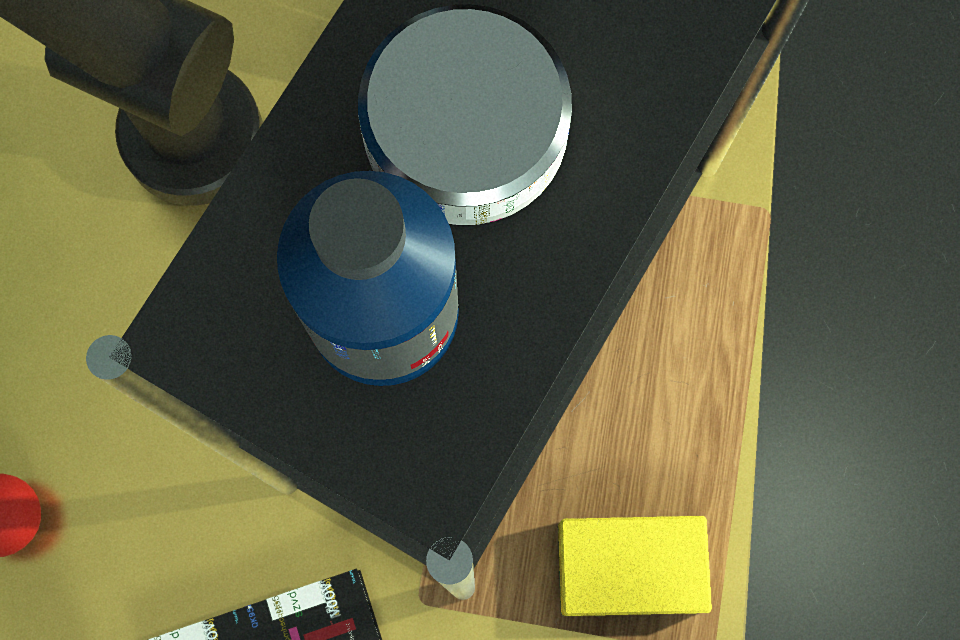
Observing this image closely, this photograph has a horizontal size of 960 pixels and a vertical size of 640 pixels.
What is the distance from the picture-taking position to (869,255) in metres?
1.91

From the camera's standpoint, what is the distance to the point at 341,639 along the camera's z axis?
997 millimetres

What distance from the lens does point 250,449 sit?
2.599 ft

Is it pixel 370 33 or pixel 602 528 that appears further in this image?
pixel 602 528

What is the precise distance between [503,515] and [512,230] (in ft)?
1.71

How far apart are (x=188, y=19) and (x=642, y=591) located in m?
0.52

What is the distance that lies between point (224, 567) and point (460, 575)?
557 millimetres

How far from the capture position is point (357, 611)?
1.00 metres

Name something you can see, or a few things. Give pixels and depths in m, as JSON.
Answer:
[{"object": "can", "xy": [467, 110], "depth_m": 0.527}]

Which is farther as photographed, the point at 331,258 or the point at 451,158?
the point at 451,158

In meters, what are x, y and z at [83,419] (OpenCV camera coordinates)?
(-0.314, 0.079, 1.063)

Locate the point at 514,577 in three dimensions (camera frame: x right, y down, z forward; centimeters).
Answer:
(2.7, 19.9, 103.7)

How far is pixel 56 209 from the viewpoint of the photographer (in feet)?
3.61

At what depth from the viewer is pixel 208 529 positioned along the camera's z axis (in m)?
1.04

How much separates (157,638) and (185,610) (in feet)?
0.13

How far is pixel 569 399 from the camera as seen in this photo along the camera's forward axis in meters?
1.06

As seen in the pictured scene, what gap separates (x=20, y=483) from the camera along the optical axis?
39.91 inches

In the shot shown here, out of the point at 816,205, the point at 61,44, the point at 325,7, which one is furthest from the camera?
the point at 816,205
